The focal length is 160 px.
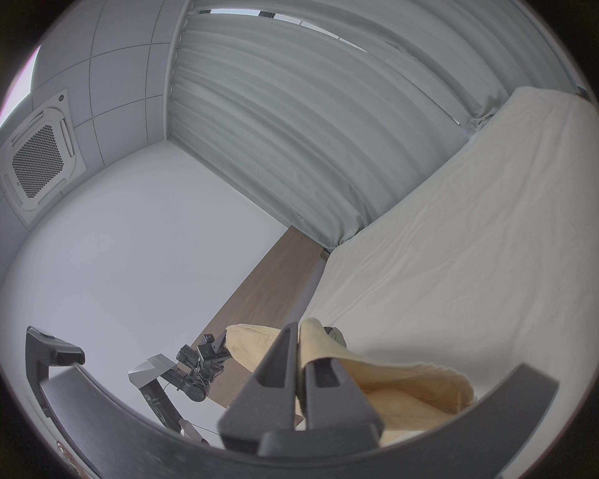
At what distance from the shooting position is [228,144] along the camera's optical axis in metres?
1.30

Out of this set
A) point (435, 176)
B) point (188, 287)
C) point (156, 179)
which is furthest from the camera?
point (156, 179)

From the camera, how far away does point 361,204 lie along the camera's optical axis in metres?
1.19

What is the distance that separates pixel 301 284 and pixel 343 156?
1018mm

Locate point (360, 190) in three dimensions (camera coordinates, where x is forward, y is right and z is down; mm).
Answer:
(1104, 446, -363)

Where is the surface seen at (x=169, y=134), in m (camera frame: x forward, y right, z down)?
(1.497, -1.671, -1.355)

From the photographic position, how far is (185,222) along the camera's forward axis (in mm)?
1204

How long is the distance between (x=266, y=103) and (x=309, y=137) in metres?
0.41

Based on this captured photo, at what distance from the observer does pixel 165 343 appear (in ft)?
2.38

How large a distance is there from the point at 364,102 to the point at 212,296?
1573 mm

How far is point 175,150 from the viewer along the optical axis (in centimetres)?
153.2

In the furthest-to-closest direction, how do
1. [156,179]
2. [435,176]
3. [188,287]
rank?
[156,179] > [188,287] > [435,176]

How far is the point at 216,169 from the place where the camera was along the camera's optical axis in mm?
1526

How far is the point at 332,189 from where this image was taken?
1.18m

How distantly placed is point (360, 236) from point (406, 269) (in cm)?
68.3

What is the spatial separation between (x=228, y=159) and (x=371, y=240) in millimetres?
1442

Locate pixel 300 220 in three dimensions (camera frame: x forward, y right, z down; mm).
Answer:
(1534, 11, -185)

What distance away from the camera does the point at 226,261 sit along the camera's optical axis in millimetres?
1197

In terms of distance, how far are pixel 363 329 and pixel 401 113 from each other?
1.11 m

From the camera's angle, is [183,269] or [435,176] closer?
[435,176]

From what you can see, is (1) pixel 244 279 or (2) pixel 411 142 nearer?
(2) pixel 411 142

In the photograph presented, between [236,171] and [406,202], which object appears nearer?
[406,202]

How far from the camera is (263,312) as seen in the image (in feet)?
3.47
